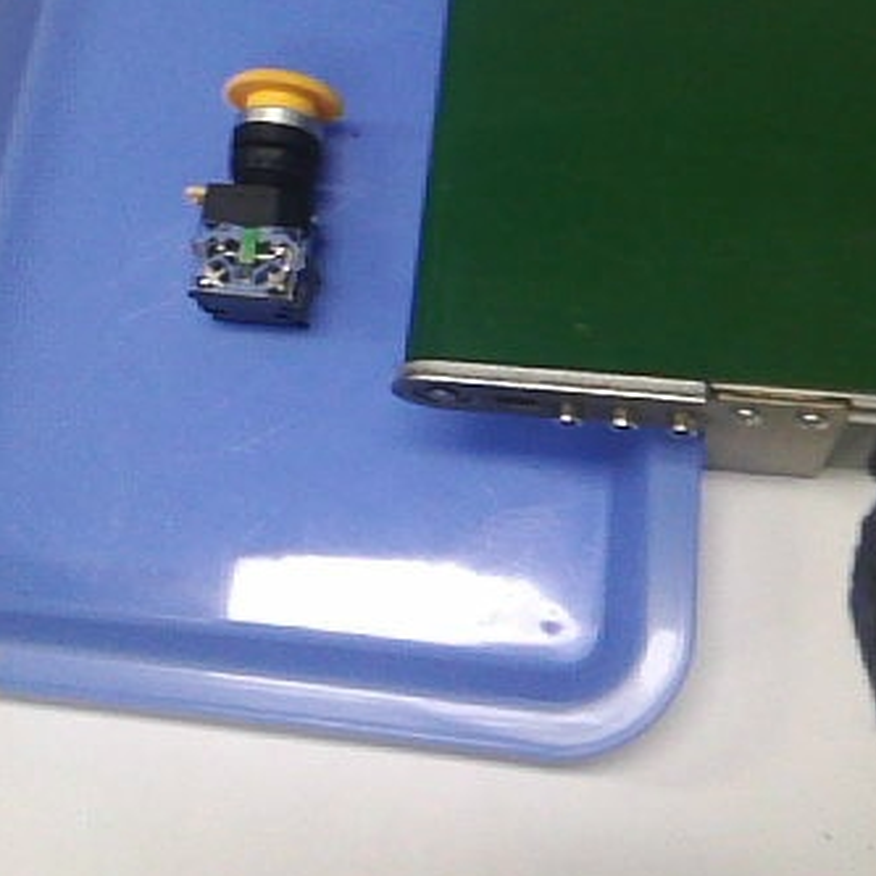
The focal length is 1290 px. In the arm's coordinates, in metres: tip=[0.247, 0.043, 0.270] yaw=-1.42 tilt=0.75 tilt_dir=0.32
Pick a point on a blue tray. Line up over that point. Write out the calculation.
Blue tray: pixel (230, 532)
Going straight down, the gripper lands at: (524, 735)
Offset right in the picture ~ -0.087 m
Offset up in the picture ~ 0.057 m
Picture right, in the arm's axes = (cos(yaw), sin(yaw)) = (cos(-1.42), sin(-1.42)) = (0.150, -0.989)
Picture up, in the arm's axes = (-sin(yaw), cos(yaw)) = (0.989, 0.150)
Move = offset right * picture right + offset up * picture up = -0.087 * (0.150, -0.989) + 0.057 * (0.989, 0.150) = (0.043, 0.095) m
Goal = tip + move = (0.247, 0.043) + (0.043, 0.095) = (0.290, 0.138) m
Distance to move = sqrt(0.043**2 + 0.095**2) = 0.104 m
Lined up before the move (within 0.02 m)? 0.104 >= 0.02, so no
